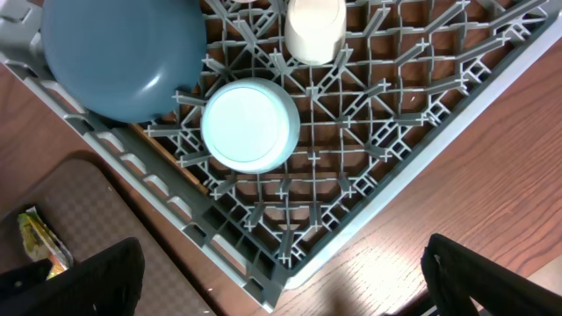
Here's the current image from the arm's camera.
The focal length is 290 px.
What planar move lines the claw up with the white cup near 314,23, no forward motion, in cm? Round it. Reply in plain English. In the plane normal to the approach direction, the tool must move to align with the white cup near 314,23 by 3 centimetres right and 7 centimetres up.
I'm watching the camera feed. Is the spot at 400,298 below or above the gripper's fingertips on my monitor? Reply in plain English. The spot at 400,298 appears below the gripper's fingertips in the shot.
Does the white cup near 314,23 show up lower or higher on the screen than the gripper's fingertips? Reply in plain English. In the 2D image, the white cup near 314,23 appears higher than the gripper's fingertips.
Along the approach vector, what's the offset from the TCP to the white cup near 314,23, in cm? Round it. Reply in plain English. The along-axis distance from the fingertips to the white cup near 314,23 works out to 24 centimetres.
